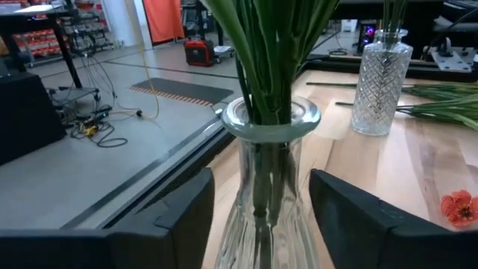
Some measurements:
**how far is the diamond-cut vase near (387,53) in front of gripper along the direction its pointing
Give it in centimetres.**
21.1

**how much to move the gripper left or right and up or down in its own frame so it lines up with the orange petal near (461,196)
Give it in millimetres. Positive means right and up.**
186, -67

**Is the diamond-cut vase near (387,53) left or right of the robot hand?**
right

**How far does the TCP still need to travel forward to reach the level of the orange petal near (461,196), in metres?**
0.086

